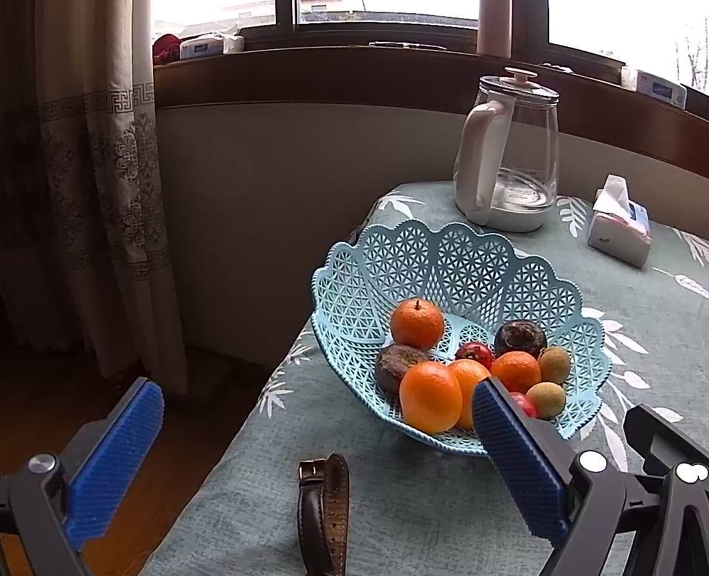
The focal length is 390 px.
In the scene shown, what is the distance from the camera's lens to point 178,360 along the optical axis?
3.286ft

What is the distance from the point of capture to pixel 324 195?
2.593 ft

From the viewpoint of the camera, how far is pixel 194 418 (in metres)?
1.026

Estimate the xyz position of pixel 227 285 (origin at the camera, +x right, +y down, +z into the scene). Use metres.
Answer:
(-0.340, -0.006, 0.996)

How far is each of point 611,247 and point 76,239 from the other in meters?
1.134

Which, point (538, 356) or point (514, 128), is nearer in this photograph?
point (538, 356)

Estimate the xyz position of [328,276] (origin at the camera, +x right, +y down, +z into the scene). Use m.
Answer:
(-0.018, -0.008, 0.267)

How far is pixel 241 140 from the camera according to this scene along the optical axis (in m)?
0.774

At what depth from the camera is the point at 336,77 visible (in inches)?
25.85

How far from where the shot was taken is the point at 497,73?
578 mm

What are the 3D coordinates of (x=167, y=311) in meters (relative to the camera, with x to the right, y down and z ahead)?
(-0.484, 0.064, 0.922)

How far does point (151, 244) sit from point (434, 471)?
84.5 cm

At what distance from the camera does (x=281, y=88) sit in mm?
692

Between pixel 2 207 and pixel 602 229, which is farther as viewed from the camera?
pixel 2 207

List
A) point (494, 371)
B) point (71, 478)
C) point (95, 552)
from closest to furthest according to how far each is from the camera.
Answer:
1. point (71, 478)
2. point (494, 371)
3. point (95, 552)

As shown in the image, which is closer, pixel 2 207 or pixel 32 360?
pixel 2 207

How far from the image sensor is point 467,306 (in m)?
0.327

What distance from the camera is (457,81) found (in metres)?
0.603

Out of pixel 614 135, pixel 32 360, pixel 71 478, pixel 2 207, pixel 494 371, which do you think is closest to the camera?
pixel 71 478

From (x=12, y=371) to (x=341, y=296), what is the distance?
4.990 ft

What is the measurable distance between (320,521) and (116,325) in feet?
3.554

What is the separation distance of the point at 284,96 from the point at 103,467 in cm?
76.7

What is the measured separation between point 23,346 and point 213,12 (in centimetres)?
143.7
